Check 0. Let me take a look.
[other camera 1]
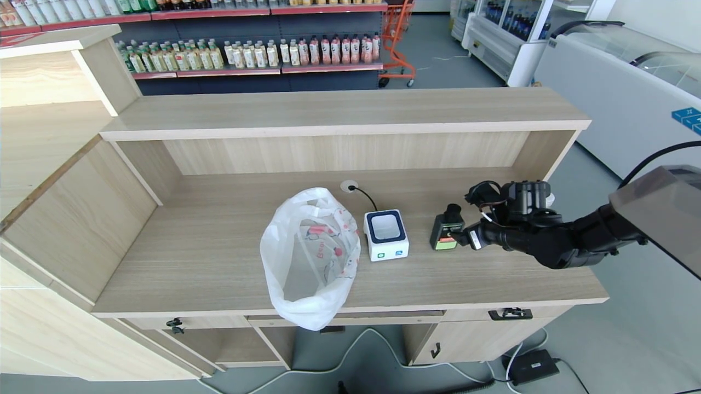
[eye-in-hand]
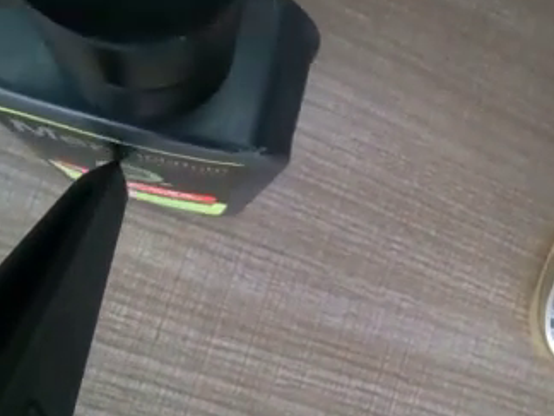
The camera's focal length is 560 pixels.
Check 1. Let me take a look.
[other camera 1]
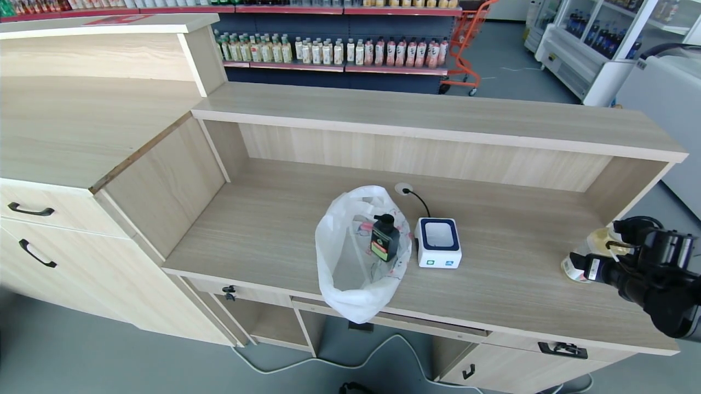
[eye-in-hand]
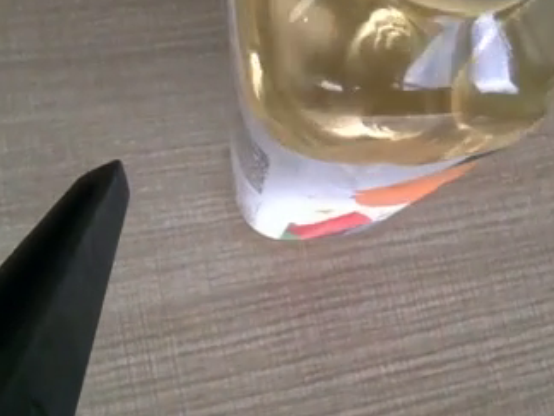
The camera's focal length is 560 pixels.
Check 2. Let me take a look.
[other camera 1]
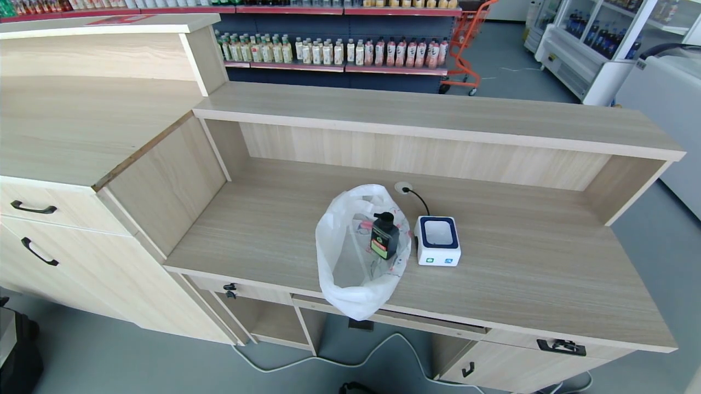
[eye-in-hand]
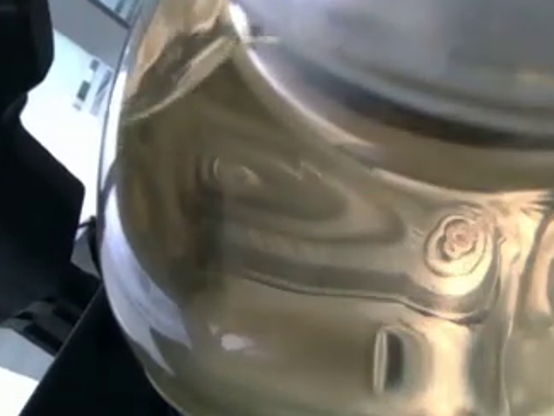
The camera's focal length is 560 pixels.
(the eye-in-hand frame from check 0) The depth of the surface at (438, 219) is twenty-one centimetres.
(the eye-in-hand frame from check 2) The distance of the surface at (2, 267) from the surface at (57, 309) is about four centimetres.
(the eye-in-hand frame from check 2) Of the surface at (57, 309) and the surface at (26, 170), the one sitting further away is the surface at (57, 309).
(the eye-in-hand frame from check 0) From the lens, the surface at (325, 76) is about twenty centimetres away.
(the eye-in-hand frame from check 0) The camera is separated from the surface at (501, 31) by twenty-two centimetres.
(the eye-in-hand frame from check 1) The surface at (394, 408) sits twenty-one centimetres from the camera.
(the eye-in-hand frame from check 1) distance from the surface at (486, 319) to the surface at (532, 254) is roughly four centimetres
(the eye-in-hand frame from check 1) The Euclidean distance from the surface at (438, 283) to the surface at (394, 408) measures five centimetres.
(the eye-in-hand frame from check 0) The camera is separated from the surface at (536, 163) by twenty-two centimetres.
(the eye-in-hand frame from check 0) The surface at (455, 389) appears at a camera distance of twenty-one centimetres.
